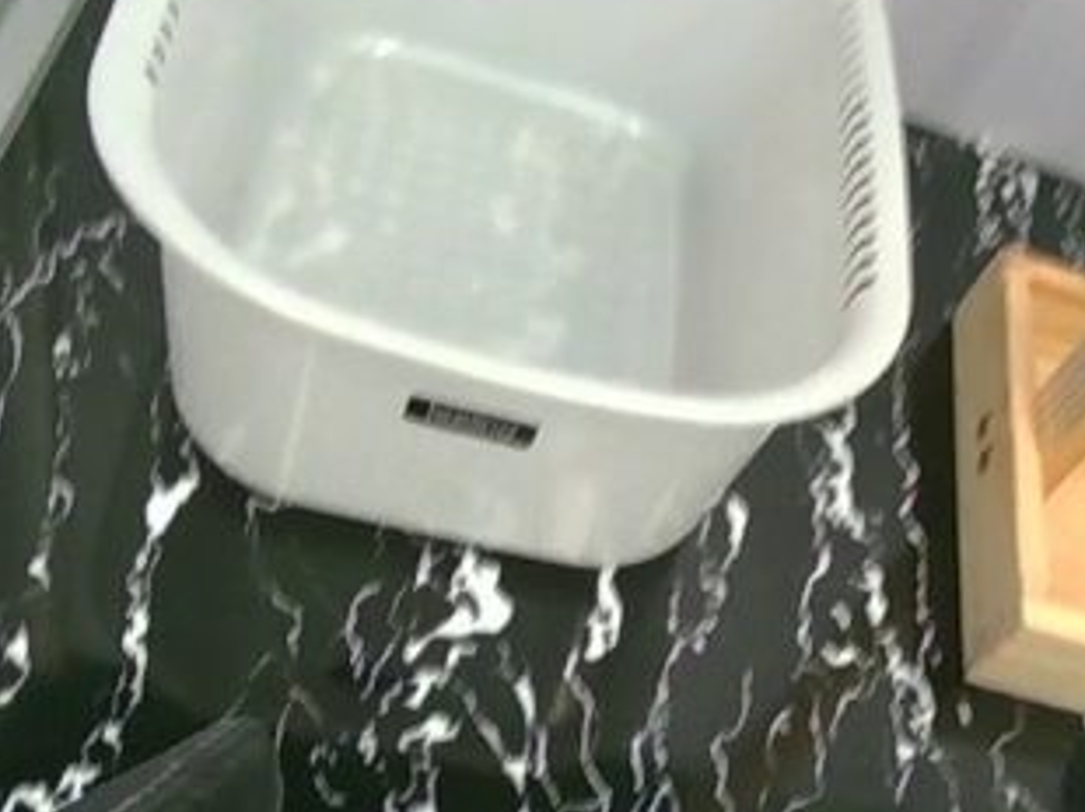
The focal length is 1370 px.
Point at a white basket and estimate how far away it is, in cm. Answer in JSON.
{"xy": [498, 99], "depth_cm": 70.8}
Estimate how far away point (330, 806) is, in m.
0.49
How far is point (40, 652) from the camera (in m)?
0.48
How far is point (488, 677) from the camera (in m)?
0.54
